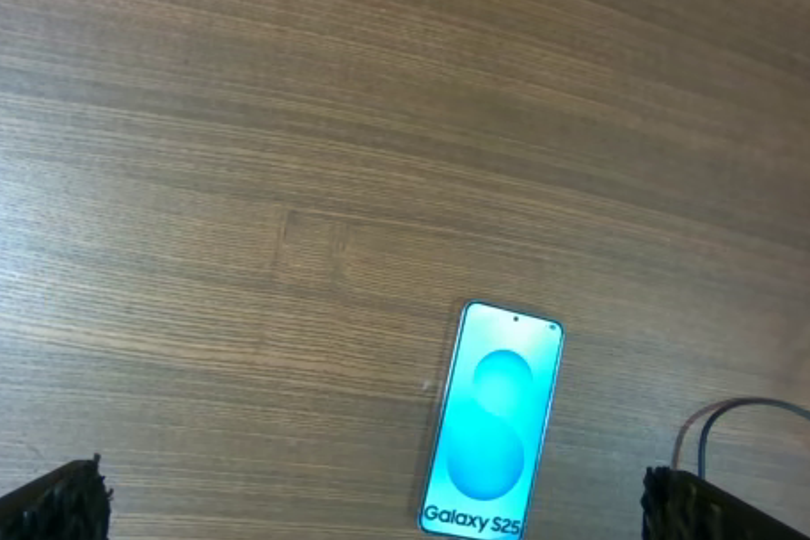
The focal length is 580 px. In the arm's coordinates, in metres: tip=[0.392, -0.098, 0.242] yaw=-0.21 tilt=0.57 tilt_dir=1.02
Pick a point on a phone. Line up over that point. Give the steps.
Phone: pixel (510, 341)
Going straight down, the gripper lands at: (293, 381)
Error right in the image ≈ 0.136 m
Error up in the image ≈ 0.024 m
Image right, in the arm's axes = (cos(yaw), sin(yaw)) = (cos(-0.21), sin(-0.21)) = (0.978, -0.208)
Image up, in the arm's axes = (-sin(yaw), cos(yaw)) = (0.208, 0.978)
Move = error right × image right + error up × image up = 0.136 × (0.978, -0.208) + 0.024 × (0.208, 0.978) = (0.138, -0.005) m
New position = tip + move = (0.392, -0.098) + (0.138, -0.005) = (0.530, -0.103) m
Distance to move = √(0.138² + (-0.005)²) = 0.138 m
Already lined up (within 0.02 m)? 0.138 ≥ 0.02, so no
